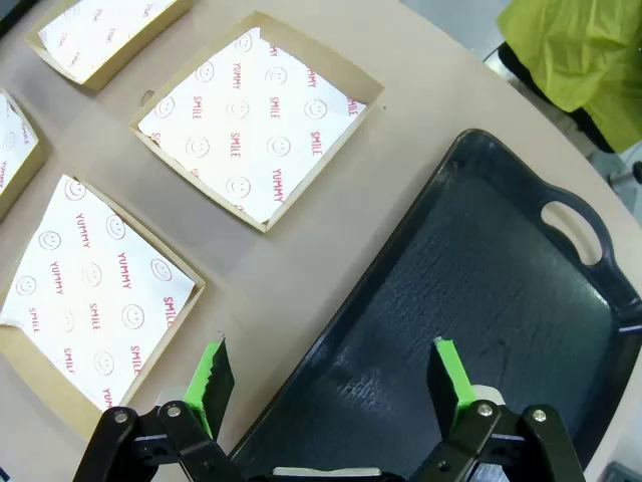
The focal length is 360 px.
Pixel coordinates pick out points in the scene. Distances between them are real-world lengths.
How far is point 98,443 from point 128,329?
182mm

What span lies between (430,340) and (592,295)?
18.7 cm

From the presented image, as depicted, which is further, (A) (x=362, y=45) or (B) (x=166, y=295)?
(A) (x=362, y=45)

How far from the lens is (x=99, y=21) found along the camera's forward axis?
0.27 m

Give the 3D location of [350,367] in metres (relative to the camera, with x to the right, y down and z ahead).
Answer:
(0.020, 0.082, 0.242)

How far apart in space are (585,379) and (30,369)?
1.589 ft

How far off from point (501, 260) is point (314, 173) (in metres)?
0.17

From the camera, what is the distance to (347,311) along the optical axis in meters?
0.24

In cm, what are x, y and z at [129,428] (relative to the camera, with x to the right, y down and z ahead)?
(-5.1, 4.8, 7.9)

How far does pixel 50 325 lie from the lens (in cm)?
22.1

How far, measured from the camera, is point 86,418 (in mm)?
213

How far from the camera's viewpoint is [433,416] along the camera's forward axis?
9.60 inches

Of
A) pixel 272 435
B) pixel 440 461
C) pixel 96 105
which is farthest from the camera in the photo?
pixel 96 105

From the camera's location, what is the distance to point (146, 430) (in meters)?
0.08

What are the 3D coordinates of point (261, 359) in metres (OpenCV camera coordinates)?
(-0.042, 0.077, 0.241)

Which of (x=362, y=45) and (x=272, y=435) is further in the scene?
(x=362, y=45)

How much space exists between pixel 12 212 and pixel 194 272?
0.602ft

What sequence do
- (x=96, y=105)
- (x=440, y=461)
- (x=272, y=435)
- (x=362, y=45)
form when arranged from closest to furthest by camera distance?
(x=440, y=461) < (x=272, y=435) < (x=96, y=105) < (x=362, y=45)

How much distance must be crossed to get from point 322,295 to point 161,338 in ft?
0.39

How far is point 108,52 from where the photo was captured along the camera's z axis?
0.26 m

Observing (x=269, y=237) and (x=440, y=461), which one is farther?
(x=269, y=237)

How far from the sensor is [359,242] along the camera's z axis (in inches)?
10.40

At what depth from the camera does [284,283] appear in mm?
252
